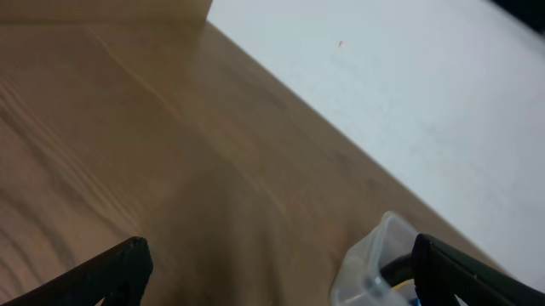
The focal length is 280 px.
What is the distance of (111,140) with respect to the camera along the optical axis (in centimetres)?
36.9

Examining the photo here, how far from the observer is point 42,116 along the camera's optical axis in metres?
0.343

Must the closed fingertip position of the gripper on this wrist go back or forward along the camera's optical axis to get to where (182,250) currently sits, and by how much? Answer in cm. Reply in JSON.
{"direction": "forward", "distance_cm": 22.4}

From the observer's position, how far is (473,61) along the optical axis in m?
0.520

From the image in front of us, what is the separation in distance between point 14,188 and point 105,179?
3.16 inches

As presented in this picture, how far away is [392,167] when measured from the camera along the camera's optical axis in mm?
679

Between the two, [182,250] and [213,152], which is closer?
[182,250]

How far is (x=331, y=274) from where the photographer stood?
0.398m

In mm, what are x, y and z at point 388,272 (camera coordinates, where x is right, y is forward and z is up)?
(154, 371, -161)

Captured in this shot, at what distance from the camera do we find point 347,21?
59.8 cm

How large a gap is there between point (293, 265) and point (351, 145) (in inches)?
15.37

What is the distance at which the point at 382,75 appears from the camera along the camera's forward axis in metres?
0.607

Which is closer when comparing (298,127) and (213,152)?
(213,152)

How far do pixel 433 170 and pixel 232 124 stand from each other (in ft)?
1.546

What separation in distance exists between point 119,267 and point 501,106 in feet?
2.193

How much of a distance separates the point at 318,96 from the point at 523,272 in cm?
62.6

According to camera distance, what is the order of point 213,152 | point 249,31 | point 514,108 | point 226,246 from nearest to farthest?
1. point 226,246
2. point 213,152
3. point 514,108
4. point 249,31

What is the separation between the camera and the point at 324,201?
19.62 inches

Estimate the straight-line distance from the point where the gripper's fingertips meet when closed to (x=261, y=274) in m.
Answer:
0.279

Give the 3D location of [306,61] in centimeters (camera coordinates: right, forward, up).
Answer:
(7.7, 67.8, 22.6)

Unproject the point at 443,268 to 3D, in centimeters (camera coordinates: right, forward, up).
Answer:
(4.8, 7.7, -3.2)

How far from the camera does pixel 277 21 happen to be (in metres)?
0.672

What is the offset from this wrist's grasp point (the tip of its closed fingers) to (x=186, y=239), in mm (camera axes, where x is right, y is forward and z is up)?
(-104, 235, -69)

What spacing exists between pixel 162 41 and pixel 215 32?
19.6cm

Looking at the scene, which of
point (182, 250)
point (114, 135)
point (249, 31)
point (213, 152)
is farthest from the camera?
point (249, 31)

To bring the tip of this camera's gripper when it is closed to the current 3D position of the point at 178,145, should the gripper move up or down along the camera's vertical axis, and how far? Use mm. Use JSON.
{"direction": "up", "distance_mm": 46}

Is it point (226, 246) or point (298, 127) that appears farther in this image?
point (298, 127)
